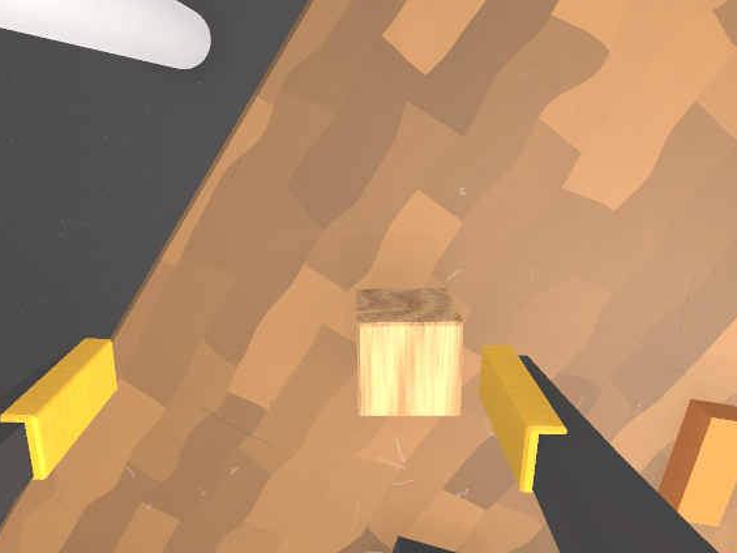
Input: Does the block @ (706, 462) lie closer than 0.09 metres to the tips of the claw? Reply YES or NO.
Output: NO.
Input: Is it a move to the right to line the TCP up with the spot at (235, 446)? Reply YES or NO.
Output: NO.
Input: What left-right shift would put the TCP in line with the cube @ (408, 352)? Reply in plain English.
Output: 0.031 metres to the right, approximately.
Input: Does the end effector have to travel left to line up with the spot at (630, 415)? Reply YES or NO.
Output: NO.
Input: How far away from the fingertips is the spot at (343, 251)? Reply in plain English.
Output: Approximately 0.100 metres.
